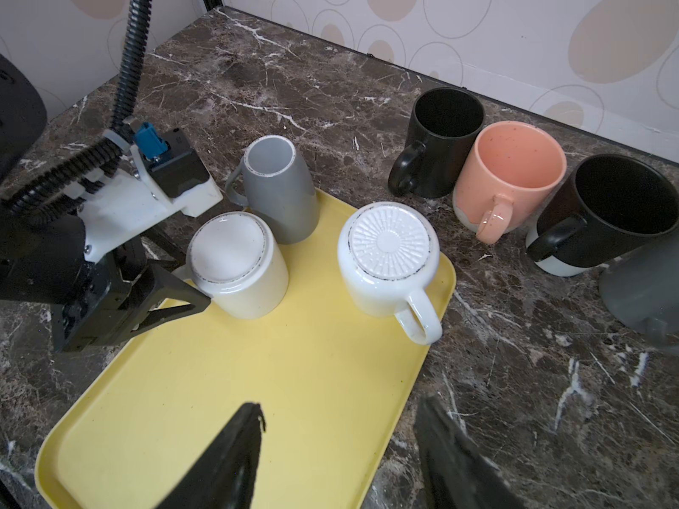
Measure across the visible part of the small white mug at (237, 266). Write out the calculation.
Physical span: about 10.8 cm
Edge pixels: (213, 218), (262, 316)
Apparent span = sqrt((262 - 213)^2 + (316 - 218)^2) = 110 px
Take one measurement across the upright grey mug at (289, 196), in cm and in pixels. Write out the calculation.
Physical span: about 11.2 cm
Edge pixels: (243, 155), (317, 222)
Apparent span = sqrt((317 - 243)^2 + (222 - 155)^2) = 100 px
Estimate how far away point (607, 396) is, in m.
0.275
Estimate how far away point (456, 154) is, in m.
0.319
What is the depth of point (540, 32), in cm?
41.1
